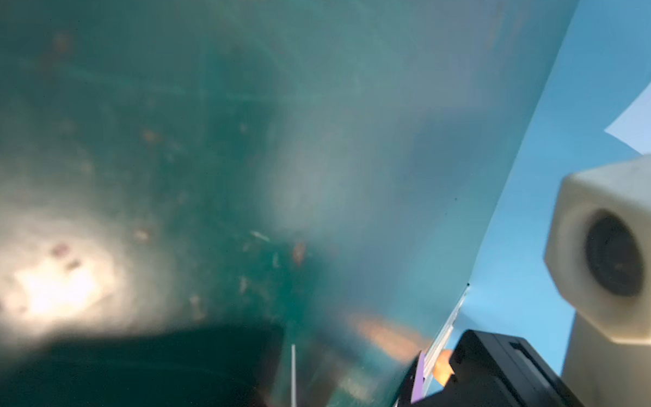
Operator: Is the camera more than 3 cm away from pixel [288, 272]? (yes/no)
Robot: yes
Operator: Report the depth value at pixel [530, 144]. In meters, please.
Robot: That's 0.471 m.
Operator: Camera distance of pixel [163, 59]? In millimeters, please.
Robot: 42 mm or so.
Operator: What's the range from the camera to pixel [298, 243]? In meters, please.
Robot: That's 0.083 m.
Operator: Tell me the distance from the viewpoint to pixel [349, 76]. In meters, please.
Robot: Around 0.076 m.
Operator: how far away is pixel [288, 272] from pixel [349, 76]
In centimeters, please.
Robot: Around 4.2 cm, point to point.
